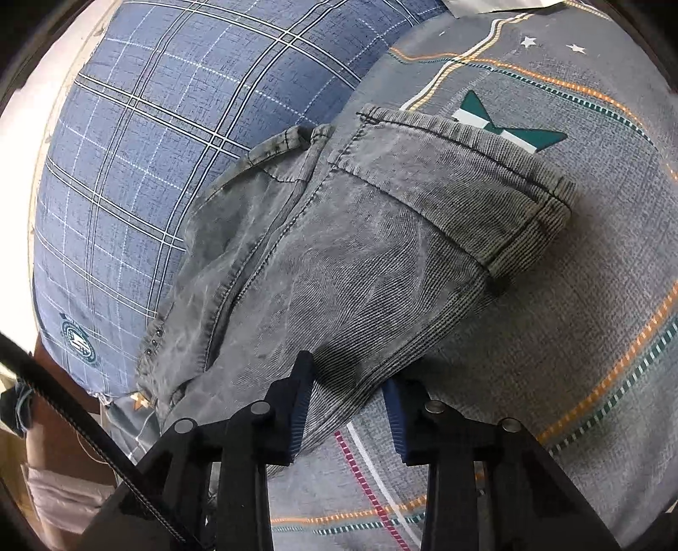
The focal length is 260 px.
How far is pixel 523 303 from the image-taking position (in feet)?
0.32

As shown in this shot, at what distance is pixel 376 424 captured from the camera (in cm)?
12.7

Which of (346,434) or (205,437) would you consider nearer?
(205,437)

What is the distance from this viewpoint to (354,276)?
0.501 ft

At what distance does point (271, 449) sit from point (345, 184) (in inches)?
6.85

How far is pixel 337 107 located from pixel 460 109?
0.673 ft

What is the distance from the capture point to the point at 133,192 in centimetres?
26.3

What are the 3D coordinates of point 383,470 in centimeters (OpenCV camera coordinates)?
(2.1, 9.8, 11.7)

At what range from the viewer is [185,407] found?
257 mm

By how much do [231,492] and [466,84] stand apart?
250 millimetres

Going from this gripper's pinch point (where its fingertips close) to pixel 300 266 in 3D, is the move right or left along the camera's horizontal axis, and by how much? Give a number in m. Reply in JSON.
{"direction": "left", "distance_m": 0.034}

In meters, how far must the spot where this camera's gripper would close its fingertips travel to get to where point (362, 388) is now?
0.02

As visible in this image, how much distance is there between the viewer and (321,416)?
145 mm

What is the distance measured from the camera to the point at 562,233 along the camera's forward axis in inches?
3.41

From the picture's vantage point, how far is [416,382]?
10.0cm

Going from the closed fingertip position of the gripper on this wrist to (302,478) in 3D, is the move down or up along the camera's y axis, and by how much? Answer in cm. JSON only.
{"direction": "down", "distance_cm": 9.6}

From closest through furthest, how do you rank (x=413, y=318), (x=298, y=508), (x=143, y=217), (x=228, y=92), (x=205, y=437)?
(x=205, y=437)
(x=413, y=318)
(x=298, y=508)
(x=228, y=92)
(x=143, y=217)

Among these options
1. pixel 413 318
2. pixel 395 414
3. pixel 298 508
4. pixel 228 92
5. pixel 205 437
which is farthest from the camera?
pixel 228 92

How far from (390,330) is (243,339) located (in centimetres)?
15.5

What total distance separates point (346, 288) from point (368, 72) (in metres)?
0.27

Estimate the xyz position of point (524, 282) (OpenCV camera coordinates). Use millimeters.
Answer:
(82, -4, 99)

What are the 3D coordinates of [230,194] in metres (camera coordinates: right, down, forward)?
(-0.146, -0.124, 0.294)

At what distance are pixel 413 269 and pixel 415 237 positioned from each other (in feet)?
0.06

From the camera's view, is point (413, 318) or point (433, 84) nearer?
point (413, 318)

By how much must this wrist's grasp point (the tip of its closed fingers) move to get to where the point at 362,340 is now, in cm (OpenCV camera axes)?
(0.9, -1.0, 0.9)

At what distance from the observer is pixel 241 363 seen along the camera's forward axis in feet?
0.71
